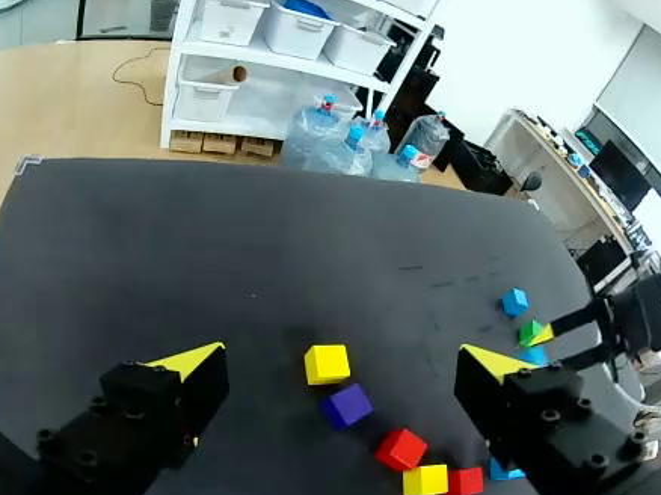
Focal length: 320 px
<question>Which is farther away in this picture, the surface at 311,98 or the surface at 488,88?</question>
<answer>surface at 488,88</answer>
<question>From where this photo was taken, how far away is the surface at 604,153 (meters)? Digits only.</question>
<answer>2.00</answer>
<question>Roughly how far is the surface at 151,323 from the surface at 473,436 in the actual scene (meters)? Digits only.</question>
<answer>0.36</answer>
